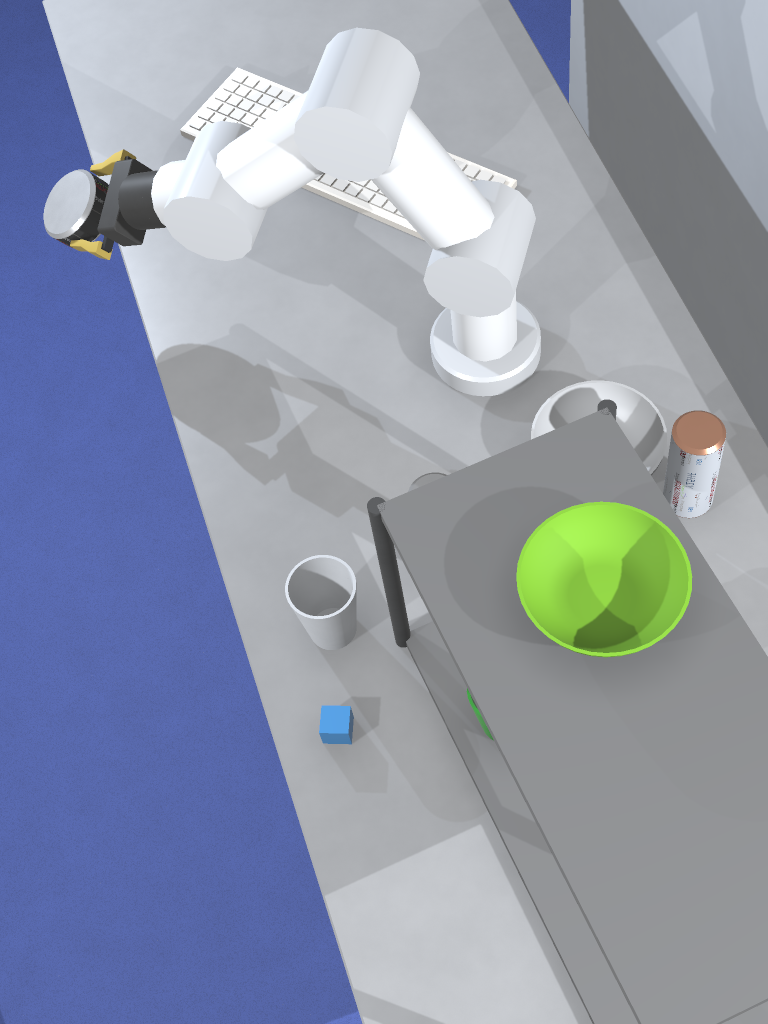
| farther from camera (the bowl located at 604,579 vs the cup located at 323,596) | the cup |
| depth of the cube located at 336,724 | 5 feet |
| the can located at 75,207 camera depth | 5 feet |
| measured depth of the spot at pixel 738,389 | 7 feet |
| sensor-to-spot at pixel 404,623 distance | 5 feet |
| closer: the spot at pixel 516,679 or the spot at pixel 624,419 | the spot at pixel 516,679 |
